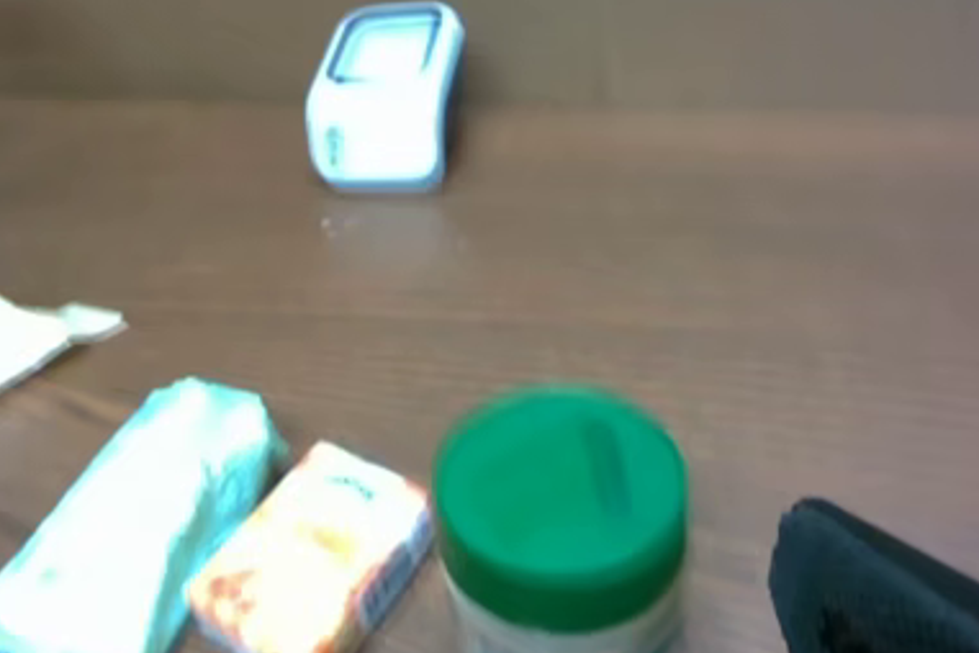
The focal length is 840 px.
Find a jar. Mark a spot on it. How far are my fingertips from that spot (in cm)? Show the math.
Where the fingertips would meet: at (376, 537), depth ≈ 9.5 cm
Jar: at (558, 494), depth ≈ 20.8 cm
Forward = object depth - fingertip depth = 20.8 - 9.5 = 11.3 cm
Right of the fingertips ≈ 4.5 cm
Down from the fingertips ≈ 3.1 cm
Straight-line distance = √(forward² + right² + down²) = √(11.3² + 4.5² + 3.1²) = 12.6 cm
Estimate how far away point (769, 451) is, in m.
0.312
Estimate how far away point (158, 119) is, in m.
0.763
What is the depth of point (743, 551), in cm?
27.7
